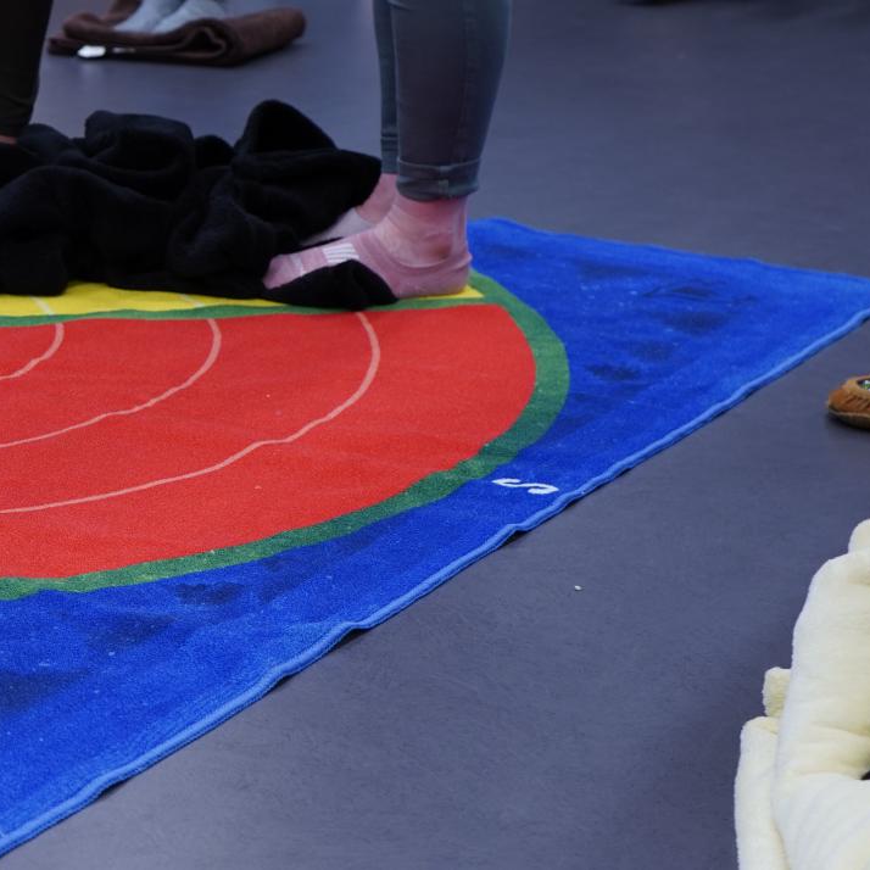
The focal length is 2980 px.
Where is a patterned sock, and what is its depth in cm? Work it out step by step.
Position in the image: (396, 251)
Endpoints: (271, 267), (464, 241)
Apparent size = sqrt((464 - 271)^2 + (267 - 241)^2) = 195 px
True size: about 22.8 cm
Depth = focal length * true size / apparent size = 2980 * 22.8 / 195 = 348.4 cm
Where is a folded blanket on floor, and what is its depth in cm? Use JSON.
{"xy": [141, 213], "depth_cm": 354.9}
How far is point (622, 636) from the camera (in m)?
2.59
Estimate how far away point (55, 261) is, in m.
3.52
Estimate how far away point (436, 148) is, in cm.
344.4
